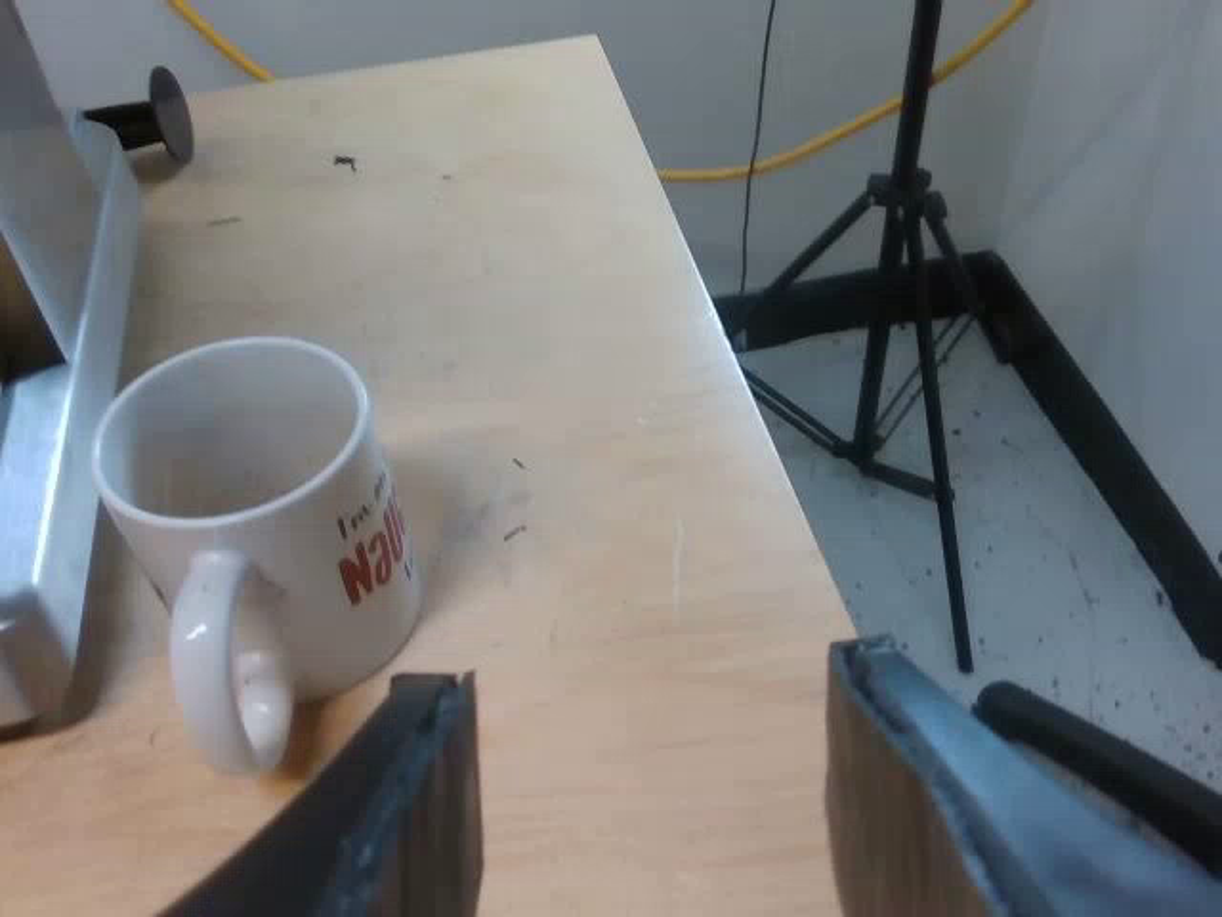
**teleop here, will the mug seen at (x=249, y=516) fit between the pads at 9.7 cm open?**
yes

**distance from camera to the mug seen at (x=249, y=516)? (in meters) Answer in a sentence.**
Seen from the camera, the mug seen at (x=249, y=516) lies at a depth of 0.328 m.

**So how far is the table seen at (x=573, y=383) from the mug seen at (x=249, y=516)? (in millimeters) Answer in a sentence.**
The table seen at (x=573, y=383) and the mug seen at (x=249, y=516) sit about 203 mm from each other.

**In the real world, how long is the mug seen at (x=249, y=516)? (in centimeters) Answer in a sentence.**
In the real world, the longest dimension of the mug seen at (x=249, y=516) is about 12.1 cm.

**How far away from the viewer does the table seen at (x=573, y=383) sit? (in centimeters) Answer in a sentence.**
The table seen at (x=573, y=383) sits 50.6 cm from the camera.

